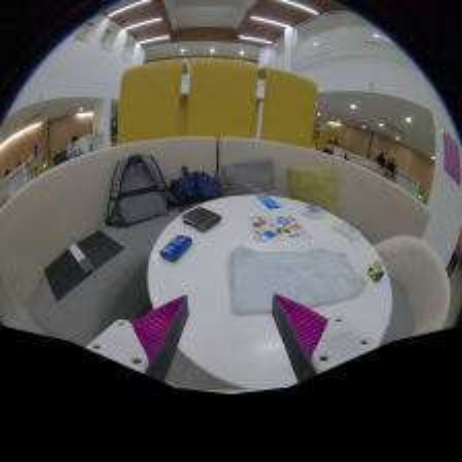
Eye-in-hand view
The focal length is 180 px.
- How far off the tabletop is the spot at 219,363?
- 0 mm
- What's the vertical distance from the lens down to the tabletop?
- 339 mm
